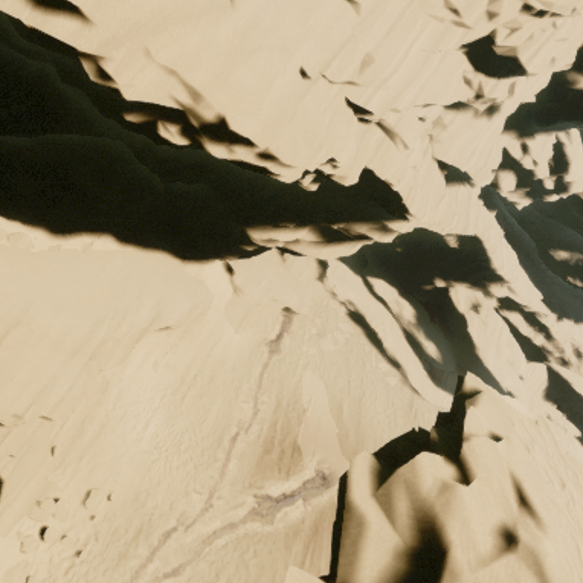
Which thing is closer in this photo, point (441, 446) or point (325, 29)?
point (441, 446)

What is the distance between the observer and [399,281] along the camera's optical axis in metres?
42.8

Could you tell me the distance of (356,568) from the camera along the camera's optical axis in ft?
20.7

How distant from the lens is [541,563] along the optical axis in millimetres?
6366

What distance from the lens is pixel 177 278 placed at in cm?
2715

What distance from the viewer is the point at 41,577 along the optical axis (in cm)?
1971

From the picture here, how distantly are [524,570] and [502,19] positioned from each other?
1568cm

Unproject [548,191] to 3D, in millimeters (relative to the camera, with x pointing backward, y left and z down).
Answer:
(-36250, -20609, -8030)

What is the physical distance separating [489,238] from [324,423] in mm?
17959

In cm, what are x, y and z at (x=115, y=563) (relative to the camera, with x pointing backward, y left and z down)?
(-2119, 655, 1020)

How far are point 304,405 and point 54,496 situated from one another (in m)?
13.2

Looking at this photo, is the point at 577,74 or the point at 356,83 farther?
the point at 577,74

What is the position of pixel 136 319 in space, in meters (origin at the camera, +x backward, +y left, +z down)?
(-24.00, 7.01, 1.10)

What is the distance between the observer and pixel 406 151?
15828 millimetres

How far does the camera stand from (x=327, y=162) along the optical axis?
1274 centimetres

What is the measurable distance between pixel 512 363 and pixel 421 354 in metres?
7.35

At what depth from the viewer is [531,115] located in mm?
26018

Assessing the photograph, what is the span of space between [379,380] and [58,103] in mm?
26728

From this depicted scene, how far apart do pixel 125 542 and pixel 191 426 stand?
561 cm

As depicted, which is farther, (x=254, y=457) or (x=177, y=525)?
(x=254, y=457)

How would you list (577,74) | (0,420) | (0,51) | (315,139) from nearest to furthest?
(315,139) → (0,51) → (0,420) → (577,74)

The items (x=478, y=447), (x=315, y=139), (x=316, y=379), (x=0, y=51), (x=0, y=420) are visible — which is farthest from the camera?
(x=316, y=379)

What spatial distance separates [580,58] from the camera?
21.5 m
